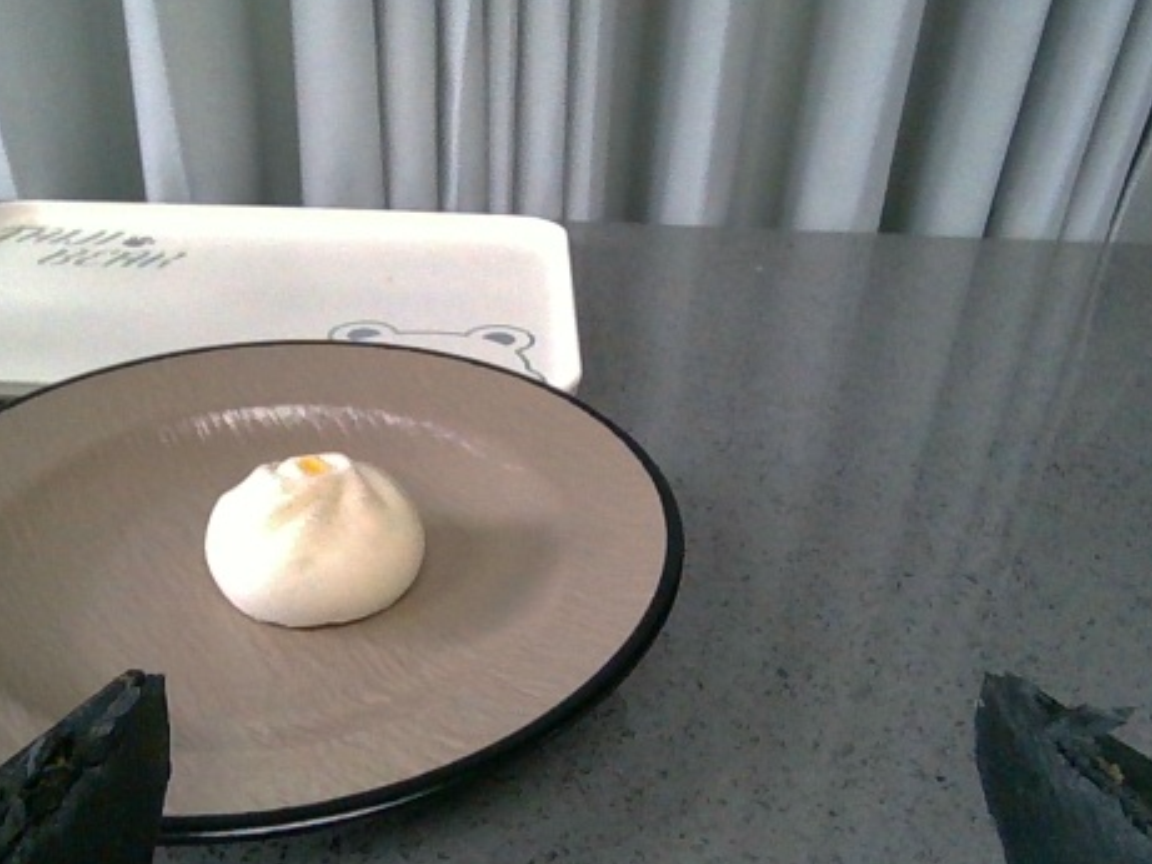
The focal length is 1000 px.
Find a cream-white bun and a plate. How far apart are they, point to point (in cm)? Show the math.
Cream-white bun: pixel (316, 540), depth ~ 25.5 cm
Plate: pixel (23, 568), depth ~ 27.8 cm
Difference across the image ~ 8.6 cm
Depth difference = 27.8 - 25.5 = 2.3 cm
Total distance = sqrt(difference across the image**2 + depth difference**2) = sqrt(8.6**2 + 2.3**2) = 8.9 cm
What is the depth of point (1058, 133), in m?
0.641
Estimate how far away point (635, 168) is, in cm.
69.6
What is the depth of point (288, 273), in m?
0.584
